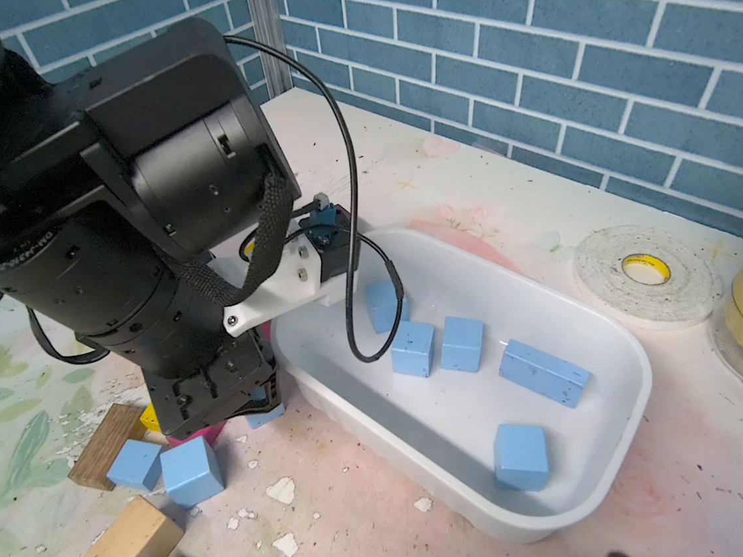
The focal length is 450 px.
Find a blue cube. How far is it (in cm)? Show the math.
Position in the image: (521, 464)
Edges: (494, 457), (547, 457)
Size in pixels = 547 - 494 = 53 px
Actual size ≈ 3.4 cm
Depth = focal length * actual size / size in pixels = 450 * 3.4 / 53 = 28.9 cm
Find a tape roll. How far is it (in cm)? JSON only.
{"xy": [671, 294], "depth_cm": 40.0}
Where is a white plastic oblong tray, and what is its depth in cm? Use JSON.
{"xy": [429, 423], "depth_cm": 34.4}
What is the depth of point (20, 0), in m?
0.498
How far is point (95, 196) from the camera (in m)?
0.158
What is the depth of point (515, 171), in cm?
56.4
